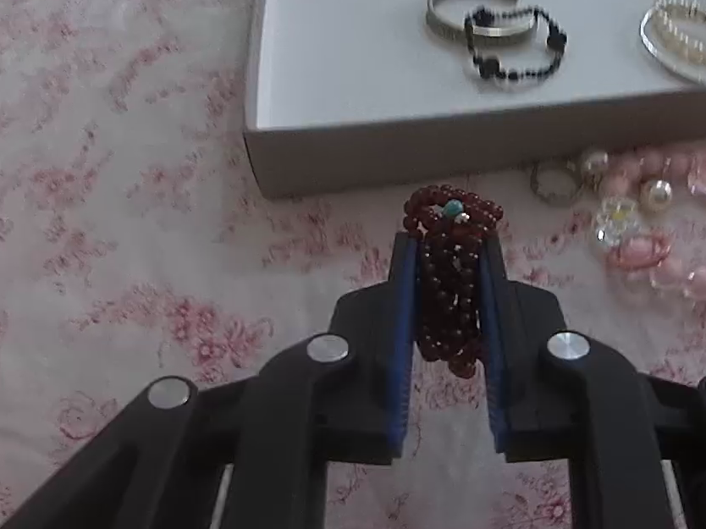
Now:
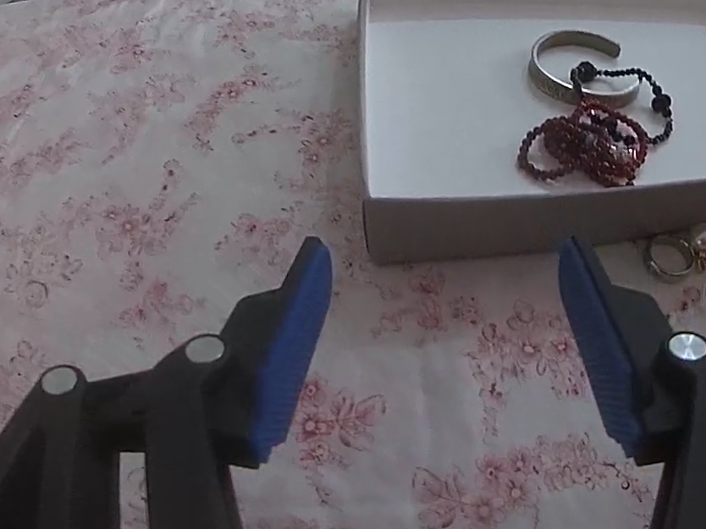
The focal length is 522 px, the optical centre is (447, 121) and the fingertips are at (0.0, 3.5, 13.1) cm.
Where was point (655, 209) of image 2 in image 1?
[542, 133]
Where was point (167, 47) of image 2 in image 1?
[91, 25]
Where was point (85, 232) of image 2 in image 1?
[16, 195]
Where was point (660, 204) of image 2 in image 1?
[547, 127]
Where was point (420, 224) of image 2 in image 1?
[299, 155]
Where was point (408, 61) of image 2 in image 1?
[310, 15]
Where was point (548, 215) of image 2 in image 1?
[428, 142]
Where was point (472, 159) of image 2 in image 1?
[361, 97]
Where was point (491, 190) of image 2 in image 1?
[367, 117]
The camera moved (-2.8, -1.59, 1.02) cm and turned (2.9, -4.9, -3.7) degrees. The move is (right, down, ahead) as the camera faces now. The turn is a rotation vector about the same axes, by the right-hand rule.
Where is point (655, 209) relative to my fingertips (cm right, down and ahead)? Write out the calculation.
Same point in image 1: (542, 133)
Lens distortion: too large to triangulate
Depth by eye ≈ 17.9 cm
Right of the camera ≈ 7.7 cm
Down from the camera ≈ 3.2 cm
Offset = (right, down, depth) - fingertips = (7.7, 3.2, 17.9) - (0.0, 3.5, 13.1) = (7.7, -0.3, 4.8) cm
Is that point where the fingertips would close? no
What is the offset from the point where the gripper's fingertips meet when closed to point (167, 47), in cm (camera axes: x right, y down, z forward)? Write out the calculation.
Same point in image 1: (91, 25)
Lens distortion: too large to triangulate
Depth by eye ≈ 28.9 cm
Right of the camera ≈ -17.4 cm
Down from the camera ≈ -4.6 cm
Offset = (right, down, depth) - fingertips = (-17.4, -4.6, 28.9) - (0.0, 3.5, 13.1) = (-17.4, -8.1, 15.8) cm
Is that point where the fingertips would close? no
